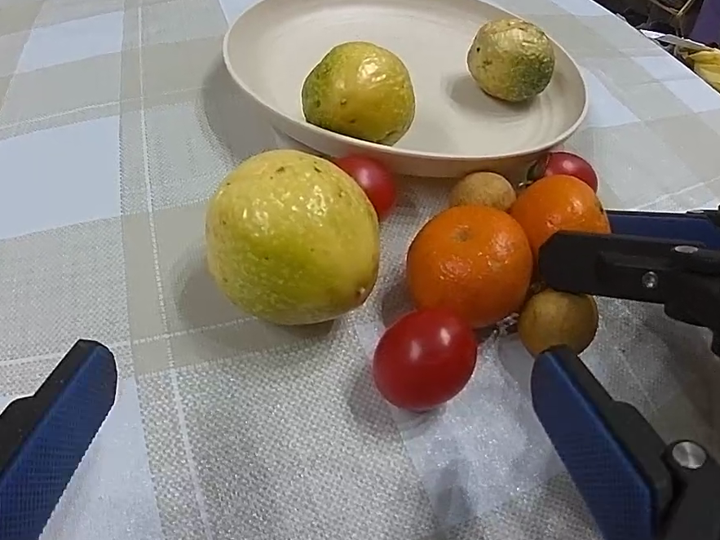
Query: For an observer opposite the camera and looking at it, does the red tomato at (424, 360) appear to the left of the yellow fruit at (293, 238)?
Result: Yes
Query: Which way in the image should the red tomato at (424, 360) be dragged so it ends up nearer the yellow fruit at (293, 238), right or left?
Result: Left
